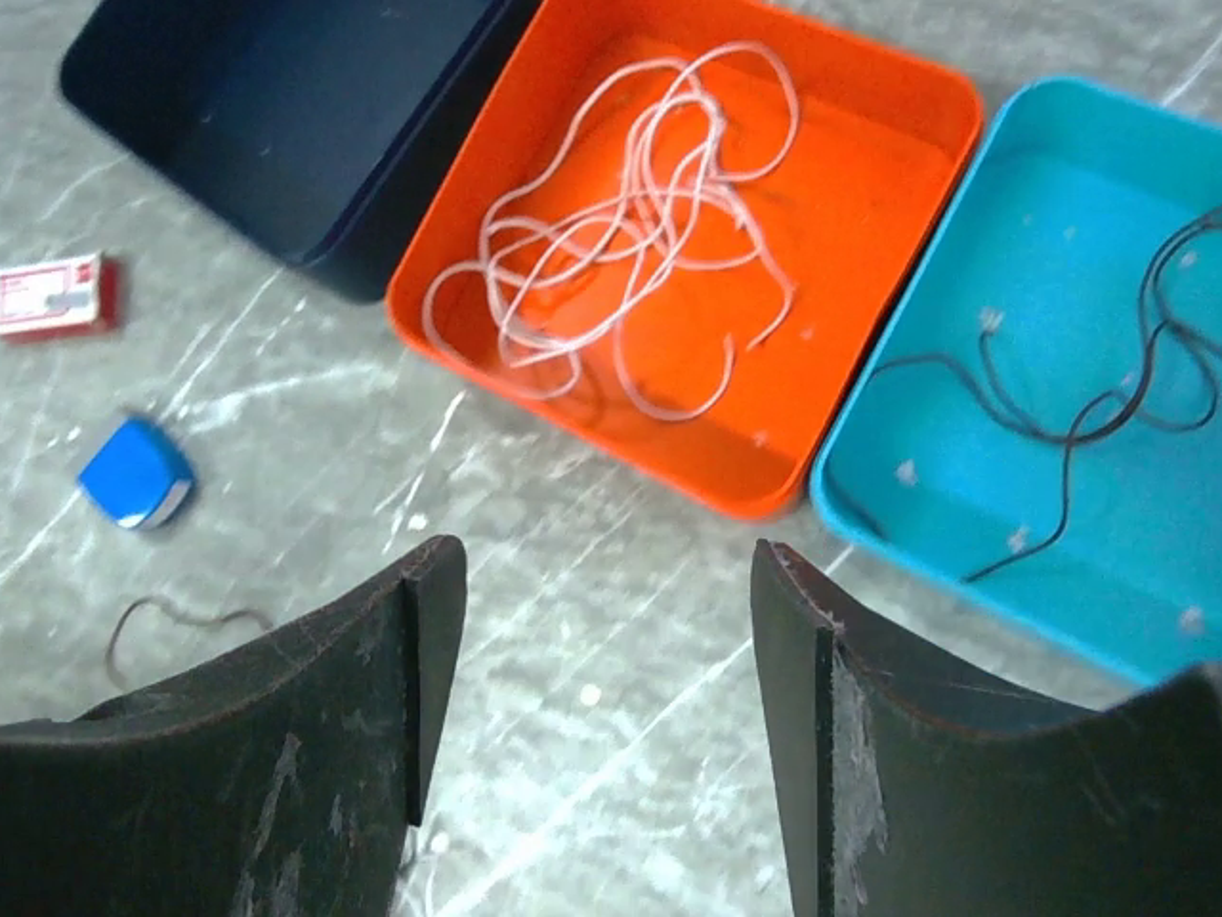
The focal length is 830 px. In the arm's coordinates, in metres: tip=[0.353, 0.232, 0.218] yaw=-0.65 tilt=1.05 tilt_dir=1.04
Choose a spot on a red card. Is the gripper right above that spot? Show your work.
Red card: pixel (42, 297)
Spot straight below the gripper: (730, 581)
Offset right in the picture ≈ -0.355 m
Offset up in the picture ≈ 0.147 m
Picture right, in the arm's axes = (cos(yaw), sin(yaw)) = (cos(-0.65), sin(-0.65)) = (0.796, -0.605)
Picture up, in the arm's axes = (-sin(yaw), cos(yaw)) = (0.605, 0.796)
Move = offset right × picture right + offset up × picture up = -0.355 × (0.796, -0.605) + 0.147 × (0.605, 0.796) = (-0.194, 0.332) m
Target = tip + move = (0.353, 0.232) + (-0.194, 0.332) = (0.159, 0.564) m
Distance to move = √((-0.194)² + 0.332²) = 0.385 m
Lined up (within 0.02 m)? 0.385 ≥ 0.02, so no
